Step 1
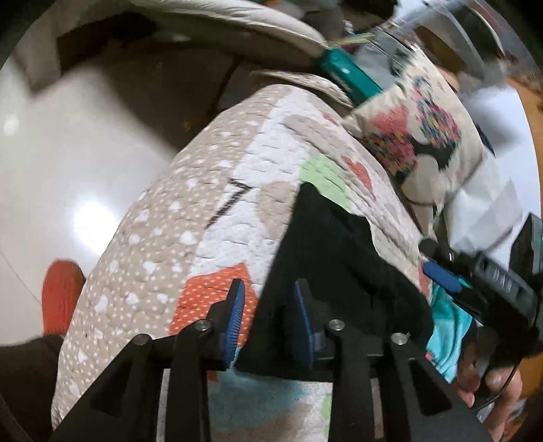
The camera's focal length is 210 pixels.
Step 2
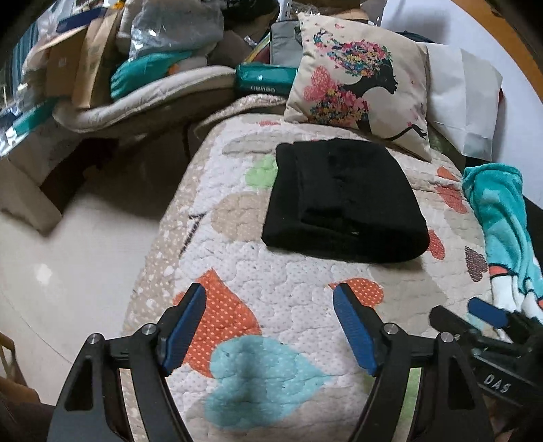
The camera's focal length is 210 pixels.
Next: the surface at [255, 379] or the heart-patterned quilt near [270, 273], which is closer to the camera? surface at [255, 379]
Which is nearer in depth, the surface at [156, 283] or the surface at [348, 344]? surface at [348, 344]
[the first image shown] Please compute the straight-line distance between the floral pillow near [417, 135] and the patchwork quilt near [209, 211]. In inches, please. 18.6
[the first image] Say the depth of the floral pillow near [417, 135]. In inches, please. 14.5
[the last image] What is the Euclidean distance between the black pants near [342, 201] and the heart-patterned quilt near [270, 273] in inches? 4.0
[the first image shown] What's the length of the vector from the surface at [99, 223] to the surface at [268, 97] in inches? 18.6
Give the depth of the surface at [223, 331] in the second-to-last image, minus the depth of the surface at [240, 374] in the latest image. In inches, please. -2.4
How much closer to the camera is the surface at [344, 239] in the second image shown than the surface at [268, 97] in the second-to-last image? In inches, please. 5.1
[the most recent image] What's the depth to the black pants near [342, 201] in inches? 8.2
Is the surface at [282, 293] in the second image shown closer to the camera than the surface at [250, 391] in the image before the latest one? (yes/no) no
